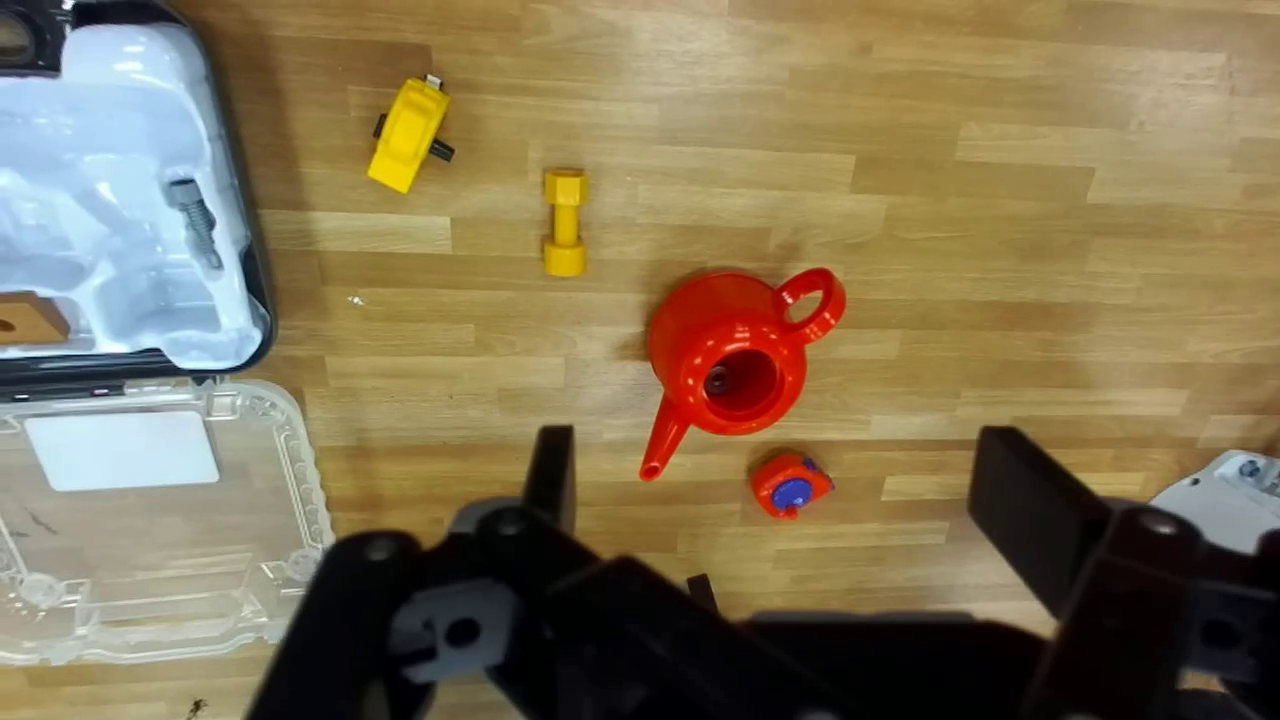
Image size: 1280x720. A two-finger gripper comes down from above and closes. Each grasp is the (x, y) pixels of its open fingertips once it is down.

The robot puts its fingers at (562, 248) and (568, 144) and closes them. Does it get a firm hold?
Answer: No

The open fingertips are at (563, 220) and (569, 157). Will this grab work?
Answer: No

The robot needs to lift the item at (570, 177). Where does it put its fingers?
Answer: [[538, 217], [592, 219]]

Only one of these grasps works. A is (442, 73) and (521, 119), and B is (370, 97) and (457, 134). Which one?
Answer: B

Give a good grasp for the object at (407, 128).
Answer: [[368, 106], [450, 148]]

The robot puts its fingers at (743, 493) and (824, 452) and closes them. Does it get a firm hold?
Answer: Yes

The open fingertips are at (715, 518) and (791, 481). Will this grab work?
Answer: No

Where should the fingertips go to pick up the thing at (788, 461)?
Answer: [[742, 494], [829, 455]]

